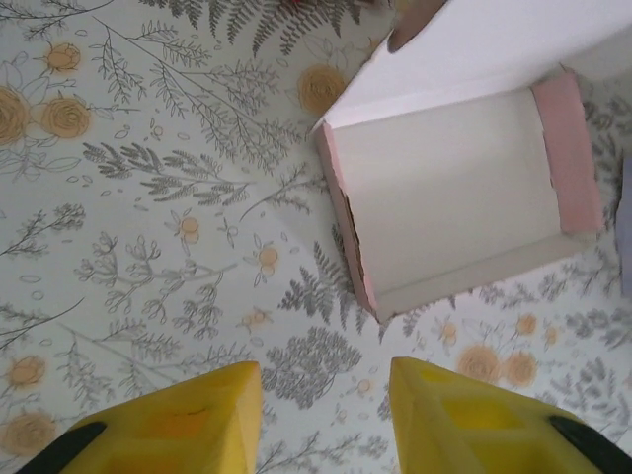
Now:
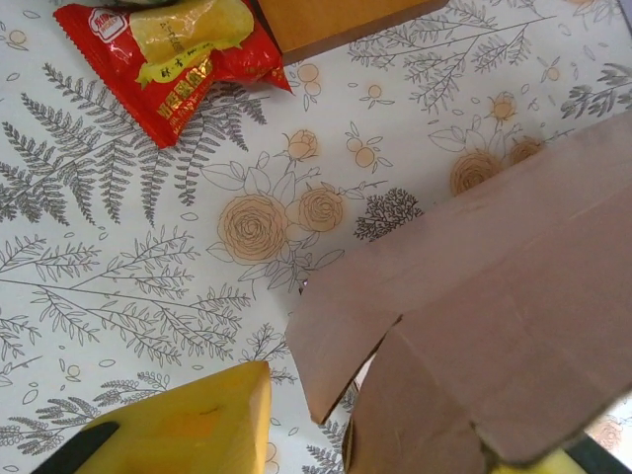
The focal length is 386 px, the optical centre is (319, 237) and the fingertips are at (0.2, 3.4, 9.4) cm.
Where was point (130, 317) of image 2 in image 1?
[212, 111]
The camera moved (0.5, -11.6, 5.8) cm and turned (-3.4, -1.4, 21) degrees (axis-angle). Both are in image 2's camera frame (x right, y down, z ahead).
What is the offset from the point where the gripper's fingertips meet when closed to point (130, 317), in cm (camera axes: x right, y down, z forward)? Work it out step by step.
Same point in image 1: (212, 111)
Lens distortion: small
With the camera's turn undone = (212, 111) rotated by (3.4, 1.4, -21) degrees = (178, 133)
Disparity in y = 133 - 317 = -184 px
Pixels from centre = 133 - 237 = -104 px
Depth = (focal length × move down - pixels from centre × move ahead) / disparity = (386 × (-11.6) - (-104) × 5.8) / (-184) = (-4477.6 - (-603.2)) / (-184) = -3874.4 / (-184) = 21.1 cm
Right of the camera = (x - centre x) × depth / focal length = (130 - 319) × 21.1 / 386 = -10.3 cm
Down from the camera = (y - centre y) × depth / focal length = (317 - 237) × 21.1 / 386 = 4.4 cm
From the fingertips = (right, down, depth) - fingertips = (-10.3, 4.4, 21.1) - (0.2, 3.4, 9.4) = (-10.5, 1.0, 11.7) cm
Between the fingers? no
